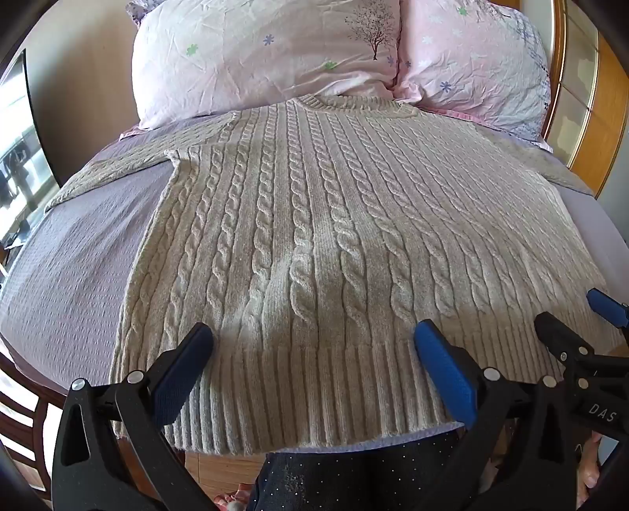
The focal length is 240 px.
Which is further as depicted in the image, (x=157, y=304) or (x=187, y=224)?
(x=187, y=224)

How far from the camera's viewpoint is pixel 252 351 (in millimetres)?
109

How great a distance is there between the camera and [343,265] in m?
0.139

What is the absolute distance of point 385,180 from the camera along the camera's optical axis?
201 mm

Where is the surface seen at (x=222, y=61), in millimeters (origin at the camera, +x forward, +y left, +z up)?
(282, 150, 323)

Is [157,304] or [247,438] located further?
[157,304]

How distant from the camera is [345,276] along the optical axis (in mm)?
134

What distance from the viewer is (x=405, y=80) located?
35.7 centimetres

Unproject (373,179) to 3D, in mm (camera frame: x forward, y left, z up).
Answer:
(200, -53, 68)

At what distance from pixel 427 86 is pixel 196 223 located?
1.526 feet

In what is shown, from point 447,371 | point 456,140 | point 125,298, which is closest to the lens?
point 447,371

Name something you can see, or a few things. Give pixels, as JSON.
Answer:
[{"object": "beige cable-knit sweater", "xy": [314, 220]}, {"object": "wooden headboard", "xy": [590, 118]}]

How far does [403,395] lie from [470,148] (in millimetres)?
339

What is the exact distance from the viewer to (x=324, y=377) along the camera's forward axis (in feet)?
0.332

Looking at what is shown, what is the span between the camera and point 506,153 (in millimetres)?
275

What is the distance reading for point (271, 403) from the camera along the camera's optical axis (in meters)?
0.094

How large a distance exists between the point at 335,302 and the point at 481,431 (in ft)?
0.307

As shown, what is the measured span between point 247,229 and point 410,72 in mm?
447
